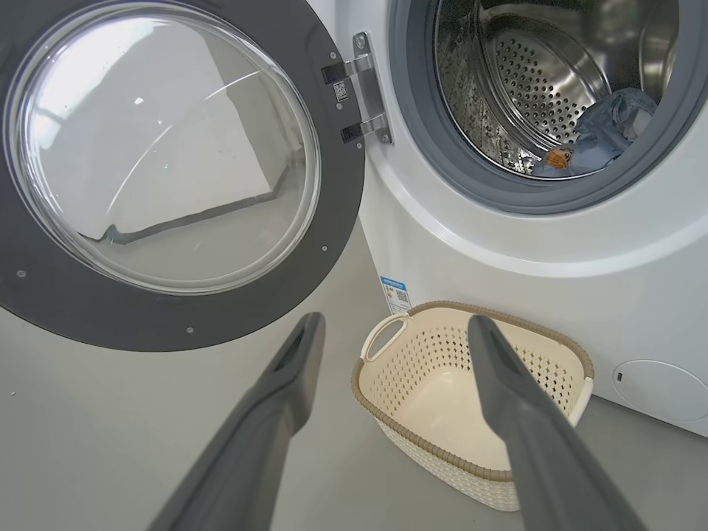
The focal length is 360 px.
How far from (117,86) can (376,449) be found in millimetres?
532

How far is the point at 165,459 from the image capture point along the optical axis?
2.044 feet

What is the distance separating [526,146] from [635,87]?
0.595ft

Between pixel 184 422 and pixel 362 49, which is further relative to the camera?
pixel 184 422

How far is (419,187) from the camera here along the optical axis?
0.517m

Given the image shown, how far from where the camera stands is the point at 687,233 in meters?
0.301

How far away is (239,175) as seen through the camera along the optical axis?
0.422m

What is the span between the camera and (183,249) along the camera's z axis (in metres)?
0.420

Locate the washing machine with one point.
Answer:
(689, 220)

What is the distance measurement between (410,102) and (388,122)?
0.148 ft

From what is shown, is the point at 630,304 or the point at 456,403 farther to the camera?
the point at 456,403

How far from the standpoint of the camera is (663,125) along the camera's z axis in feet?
0.909

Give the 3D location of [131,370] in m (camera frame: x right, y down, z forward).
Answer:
(-0.505, 0.241, 0.863)

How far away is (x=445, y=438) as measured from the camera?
51.0 cm

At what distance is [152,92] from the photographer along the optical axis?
0.358 m

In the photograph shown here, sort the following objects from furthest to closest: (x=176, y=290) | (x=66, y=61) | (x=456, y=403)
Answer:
1. (x=456, y=403)
2. (x=176, y=290)
3. (x=66, y=61)

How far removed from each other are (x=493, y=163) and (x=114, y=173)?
1.486ft

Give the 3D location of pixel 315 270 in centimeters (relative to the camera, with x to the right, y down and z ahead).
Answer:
(-5.1, 0.7, 50.3)

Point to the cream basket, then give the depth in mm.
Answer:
(386,369), 542 mm
